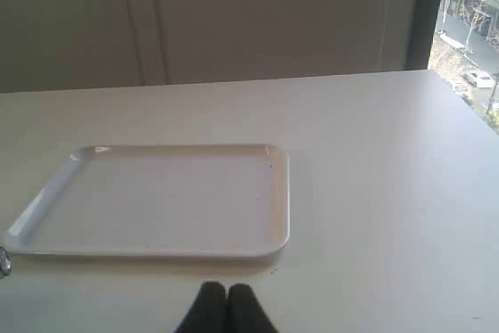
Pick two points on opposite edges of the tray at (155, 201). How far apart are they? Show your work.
True size ~ 27.0 cm
Edges: (30, 201), (288, 201)
Apparent size = 288 - 30 = 258 px
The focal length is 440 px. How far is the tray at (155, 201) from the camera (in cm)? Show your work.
Depth = focal length * true size / apparent size = 440 * 27.0 / 258 = 46.0 cm
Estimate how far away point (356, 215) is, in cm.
41.3
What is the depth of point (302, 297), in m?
0.339
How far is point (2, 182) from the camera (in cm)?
52.3
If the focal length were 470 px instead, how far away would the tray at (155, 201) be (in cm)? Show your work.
Depth = focal length * true size / apparent size = 470 * 27.0 / 258 = 49.2 cm
